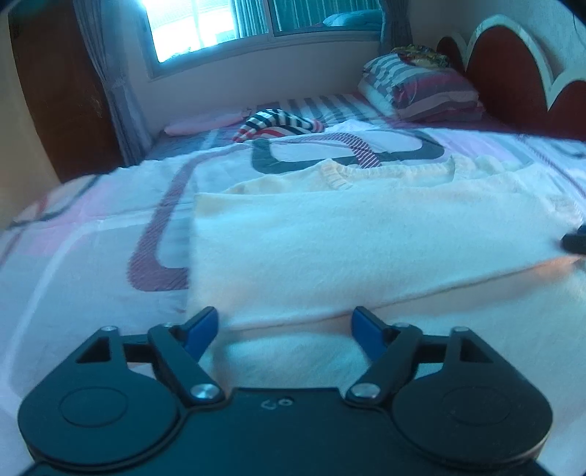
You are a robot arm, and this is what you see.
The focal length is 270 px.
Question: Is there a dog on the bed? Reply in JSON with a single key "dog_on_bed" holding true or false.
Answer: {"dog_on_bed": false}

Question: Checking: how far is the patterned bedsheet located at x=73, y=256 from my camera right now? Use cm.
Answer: about 24.0 cm

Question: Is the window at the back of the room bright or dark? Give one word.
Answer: Bright

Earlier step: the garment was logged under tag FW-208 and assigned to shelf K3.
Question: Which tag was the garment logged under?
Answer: The garment was logged under tag FW-208.

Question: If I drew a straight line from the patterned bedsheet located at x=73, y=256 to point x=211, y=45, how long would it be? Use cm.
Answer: about 176.9 cm

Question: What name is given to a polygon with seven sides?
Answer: a heptagon

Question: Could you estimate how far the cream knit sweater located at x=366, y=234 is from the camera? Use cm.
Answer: about 19.9 cm

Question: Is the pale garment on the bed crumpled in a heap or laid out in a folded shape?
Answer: laid out, folded

